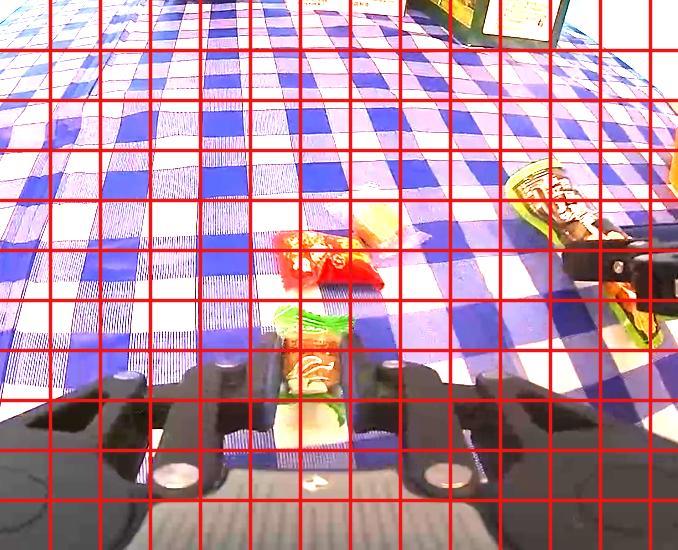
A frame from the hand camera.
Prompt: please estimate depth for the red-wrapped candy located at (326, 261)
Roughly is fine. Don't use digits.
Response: Twenty centimetres

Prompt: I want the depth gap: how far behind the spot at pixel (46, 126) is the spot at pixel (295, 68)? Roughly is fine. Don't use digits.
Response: Eight centimetres

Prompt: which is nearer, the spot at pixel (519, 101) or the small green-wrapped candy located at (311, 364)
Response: The small green-wrapped candy located at (311, 364)

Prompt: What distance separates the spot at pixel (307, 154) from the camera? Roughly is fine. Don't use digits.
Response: Twenty-seven centimetres

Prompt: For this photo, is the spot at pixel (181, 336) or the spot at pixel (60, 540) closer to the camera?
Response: The spot at pixel (60, 540)

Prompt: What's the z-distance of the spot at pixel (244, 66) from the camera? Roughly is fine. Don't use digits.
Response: Thirty-three centimetres

